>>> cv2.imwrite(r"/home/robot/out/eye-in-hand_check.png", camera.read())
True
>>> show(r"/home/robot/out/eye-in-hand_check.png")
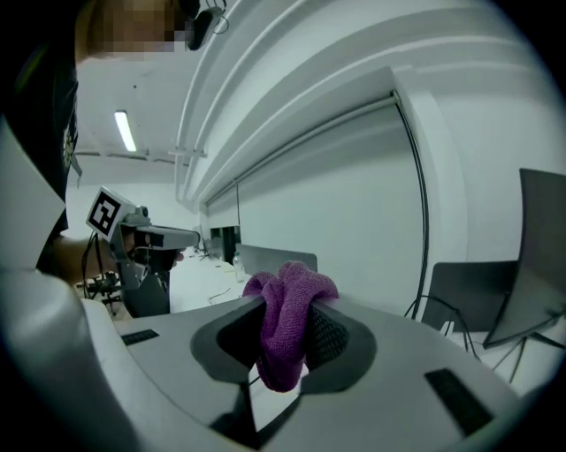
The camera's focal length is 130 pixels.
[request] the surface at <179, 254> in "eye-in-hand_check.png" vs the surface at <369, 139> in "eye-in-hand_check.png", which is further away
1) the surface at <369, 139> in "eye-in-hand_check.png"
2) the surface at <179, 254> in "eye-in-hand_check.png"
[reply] 1) the surface at <369, 139> in "eye-in-hand_check.png"
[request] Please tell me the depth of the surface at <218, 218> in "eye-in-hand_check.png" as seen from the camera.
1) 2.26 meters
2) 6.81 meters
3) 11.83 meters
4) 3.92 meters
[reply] 1) 2.26 meters
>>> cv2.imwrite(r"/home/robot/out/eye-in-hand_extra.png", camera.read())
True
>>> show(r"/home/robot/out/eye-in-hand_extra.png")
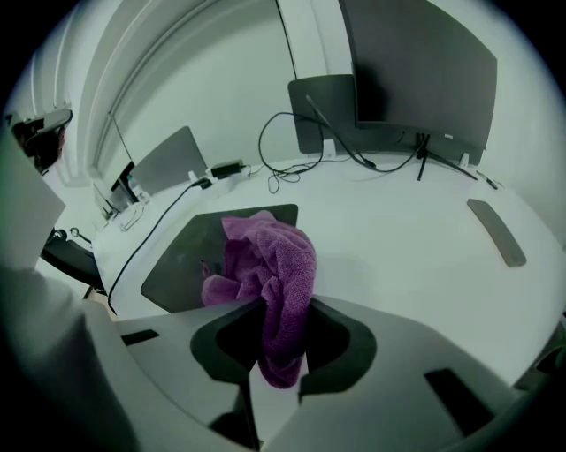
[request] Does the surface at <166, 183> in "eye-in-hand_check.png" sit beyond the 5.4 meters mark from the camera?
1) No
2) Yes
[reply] 1) No
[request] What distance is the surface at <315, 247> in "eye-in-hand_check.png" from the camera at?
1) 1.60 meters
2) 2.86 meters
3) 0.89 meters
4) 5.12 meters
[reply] 3) 0.89 meters
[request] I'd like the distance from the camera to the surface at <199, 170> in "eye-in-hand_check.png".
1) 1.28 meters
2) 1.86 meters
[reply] 2) 1.86 meters
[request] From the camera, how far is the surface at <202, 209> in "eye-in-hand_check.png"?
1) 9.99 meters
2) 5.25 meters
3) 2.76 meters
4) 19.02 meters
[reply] 3) 2.76 meters
